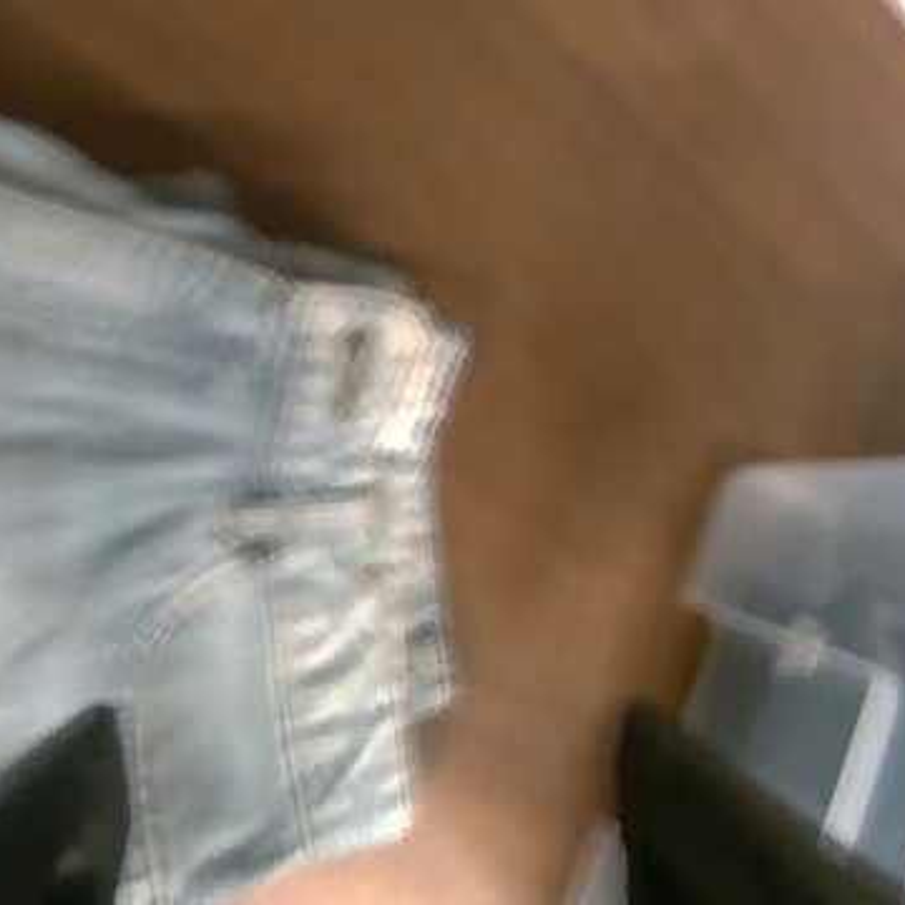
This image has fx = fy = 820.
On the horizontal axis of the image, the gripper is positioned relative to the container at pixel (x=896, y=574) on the left.
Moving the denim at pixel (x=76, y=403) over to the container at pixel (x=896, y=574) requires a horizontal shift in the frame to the right.
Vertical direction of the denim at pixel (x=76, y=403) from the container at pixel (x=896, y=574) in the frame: up
